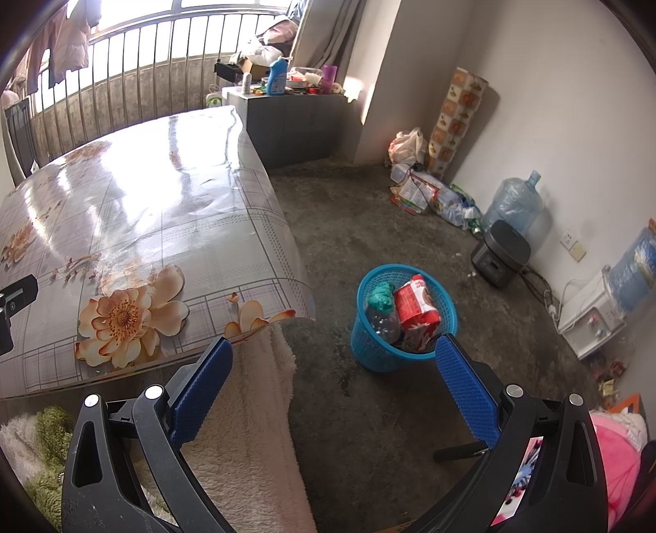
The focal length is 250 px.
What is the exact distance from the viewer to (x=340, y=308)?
73.5 cm

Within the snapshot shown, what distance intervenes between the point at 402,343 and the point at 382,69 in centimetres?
122.4

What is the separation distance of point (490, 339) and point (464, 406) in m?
0.885

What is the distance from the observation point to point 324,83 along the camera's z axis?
39.12 inches

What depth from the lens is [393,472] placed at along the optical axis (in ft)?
1.478

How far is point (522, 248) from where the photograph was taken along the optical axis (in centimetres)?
87.1

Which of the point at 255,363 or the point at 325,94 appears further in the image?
the point at 325,94

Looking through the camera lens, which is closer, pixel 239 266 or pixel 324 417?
pixel 239 266

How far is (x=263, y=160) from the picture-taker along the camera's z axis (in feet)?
3.557

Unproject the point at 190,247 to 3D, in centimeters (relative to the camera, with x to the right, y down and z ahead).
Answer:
(-13.1, -2.0, 19.8)

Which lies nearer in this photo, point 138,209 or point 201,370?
point 201,370

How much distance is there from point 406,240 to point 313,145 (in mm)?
712

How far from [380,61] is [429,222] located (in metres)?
0.860

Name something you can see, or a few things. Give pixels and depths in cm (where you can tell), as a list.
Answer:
- rice cooker (500, 256): 84.4 cm
- white fleece blanket (254, 431): 19.2 cm
- blue mesh trash basket (369, 353)
- green wad (379, 293): 52.1 cm
- red snack bag (416, 306): 51.3 cm
- clear bottle (381, 324)

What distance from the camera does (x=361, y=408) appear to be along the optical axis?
0.553m

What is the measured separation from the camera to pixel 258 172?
0.314 metres

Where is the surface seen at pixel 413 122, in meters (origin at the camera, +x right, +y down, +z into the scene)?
(0.464, -0.885, 1.270)

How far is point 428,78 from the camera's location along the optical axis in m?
1.048
